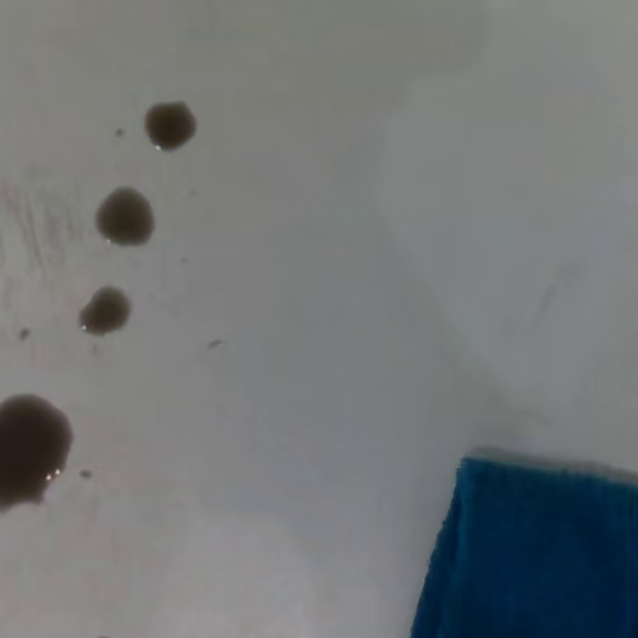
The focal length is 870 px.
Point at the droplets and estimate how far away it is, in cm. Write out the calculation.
Pixel: (126, 217)
Edges: (105, 198), (147, 240)
Apparent size = sqrt((147 - 105)^2 + (240 - 198)^2) = 59 px
True size ≈ 1.5 cm
Depth = focal length * true size / apparent size = 870 * 1.5 / 59 = 22.1 cm
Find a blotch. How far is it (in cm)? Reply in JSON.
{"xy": [13, 449], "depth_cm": 21.1}
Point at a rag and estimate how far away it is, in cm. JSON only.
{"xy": [611, 592], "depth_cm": 19.8}
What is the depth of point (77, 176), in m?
0.22
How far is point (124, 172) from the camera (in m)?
0.22
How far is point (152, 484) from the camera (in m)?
0.21
